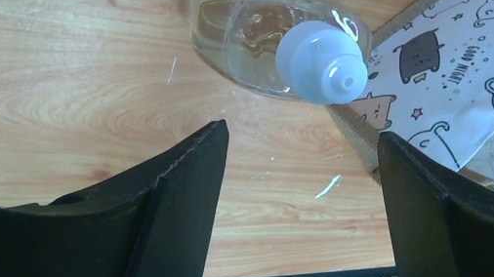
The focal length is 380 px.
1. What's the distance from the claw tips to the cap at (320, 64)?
1.3 in
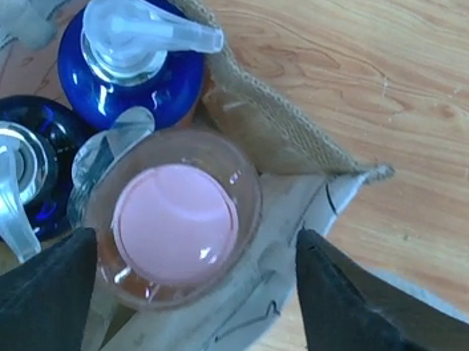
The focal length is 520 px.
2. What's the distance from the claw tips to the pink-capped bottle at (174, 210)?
1.0 in
